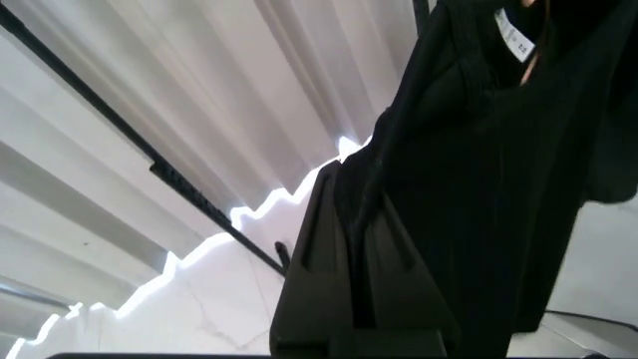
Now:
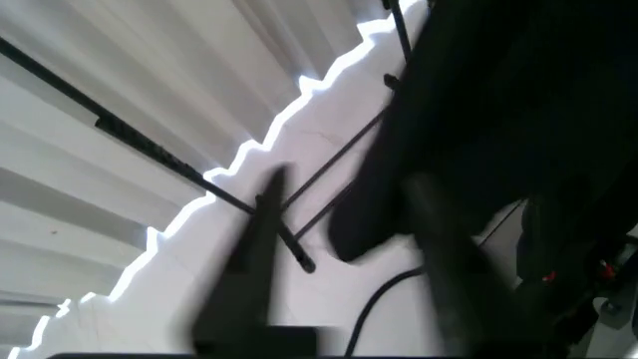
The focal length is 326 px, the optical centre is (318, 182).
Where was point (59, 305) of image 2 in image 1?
[70, 307]
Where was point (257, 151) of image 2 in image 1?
[286, 201]
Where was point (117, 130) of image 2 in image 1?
[168, 177]
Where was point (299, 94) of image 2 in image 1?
[337, 154]
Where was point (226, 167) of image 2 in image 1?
[253, 209]
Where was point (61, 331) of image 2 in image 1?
[67, 332]
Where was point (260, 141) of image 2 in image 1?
[291, 192]
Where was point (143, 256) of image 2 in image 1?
[158, 279]
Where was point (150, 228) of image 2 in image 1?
[170, 253]
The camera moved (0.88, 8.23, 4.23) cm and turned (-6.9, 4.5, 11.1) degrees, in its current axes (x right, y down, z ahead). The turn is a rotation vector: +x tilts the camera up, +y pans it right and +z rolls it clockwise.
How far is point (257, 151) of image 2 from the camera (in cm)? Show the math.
In image 1: (286, 201)
Lens distortion: small
With the camera's turn undone = (286, 201) rotated by (6.9, -4.5, -11.1) degrees = (261, 170)
Shift in y = 170 − 151 = 19 px
Pixels from centre = 170 − 182 = -12 px
Depth = (focal length × move down − pixels from centre × move ahead) ÷ shift = (326 × 8.23 − (-12) × 4.23) ÷ 19 = (2682.98 − (-50.76)) ÷ 19 = 2733.74 ÷ 19 = 143.9 cm
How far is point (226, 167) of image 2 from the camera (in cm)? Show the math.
In image 1: (253, 209)
Lens distortion: small
With the camera's turn undone = (253, 209) rotated by (6.9, -4.5, -11.1) degrees = (229, 185)
Shift in y = 185 − 167 = 18 px
Pixels from centre = 185 − 182 = 3 px
Depth = (focal length × move down − pixels from centre × move ahead) ÷ shift = (326 × 8.23 − 3 × 4.23) ÷ 18 = (2682.98 − 12.69) ÷ 18 = 2670.29 ÷ 18 = 148.3 cm
